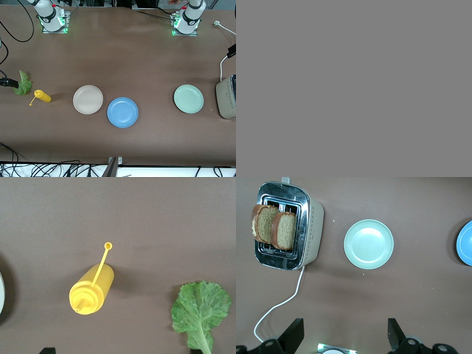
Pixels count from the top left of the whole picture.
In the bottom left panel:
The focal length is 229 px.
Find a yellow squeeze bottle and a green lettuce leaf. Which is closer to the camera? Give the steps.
Yellow squeeze bottle: at (92, 291), depth ~ 29.8 cm
Green lettuce leaf: at (200, 309), depth ~ 44.1 cm
Comparison: 29.8 < 44.1
Closer: yellow squeeze bottle
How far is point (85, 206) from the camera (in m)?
0.417
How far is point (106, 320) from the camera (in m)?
0.465
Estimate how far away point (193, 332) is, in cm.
45.0
